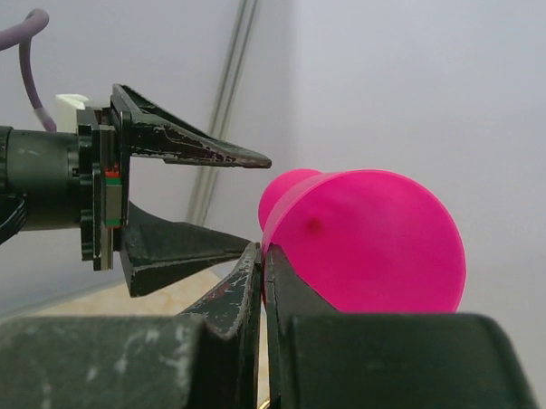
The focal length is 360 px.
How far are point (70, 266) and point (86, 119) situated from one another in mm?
616

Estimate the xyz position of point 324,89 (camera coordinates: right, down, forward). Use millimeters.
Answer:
(96, -215, 660)

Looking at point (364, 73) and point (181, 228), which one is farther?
point (364, 73)

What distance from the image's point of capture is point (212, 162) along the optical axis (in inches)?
7.53

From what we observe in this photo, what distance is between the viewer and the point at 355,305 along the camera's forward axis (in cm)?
17.0

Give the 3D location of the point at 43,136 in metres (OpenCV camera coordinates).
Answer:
(-0.123, -0.037, 0.189)

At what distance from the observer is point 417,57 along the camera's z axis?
55.5 cm

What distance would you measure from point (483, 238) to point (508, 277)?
0.066 meters

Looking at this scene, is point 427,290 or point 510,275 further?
point 510,275

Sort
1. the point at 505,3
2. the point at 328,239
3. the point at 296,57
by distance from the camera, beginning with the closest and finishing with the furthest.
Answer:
the point at 328,239, the point at 505,3, the point at 296,57

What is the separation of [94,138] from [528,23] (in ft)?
1.842

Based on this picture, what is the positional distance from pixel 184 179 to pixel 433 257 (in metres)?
0.740

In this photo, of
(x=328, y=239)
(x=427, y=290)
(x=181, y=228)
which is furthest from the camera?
(x=181, y=228)

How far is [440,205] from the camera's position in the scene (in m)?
0.140

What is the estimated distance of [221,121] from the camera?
2.623 ft

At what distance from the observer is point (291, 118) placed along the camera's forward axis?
0.714 meters

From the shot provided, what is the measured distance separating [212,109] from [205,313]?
2.483 ft

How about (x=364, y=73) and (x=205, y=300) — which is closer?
(x=205, y=300)

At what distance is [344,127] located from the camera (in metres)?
0.647

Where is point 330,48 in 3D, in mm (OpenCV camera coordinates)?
(105, -283, 640)

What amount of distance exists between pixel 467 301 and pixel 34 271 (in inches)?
29.97

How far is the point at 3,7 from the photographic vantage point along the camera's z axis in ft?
1.478

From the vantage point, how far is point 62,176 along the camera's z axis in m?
0.183
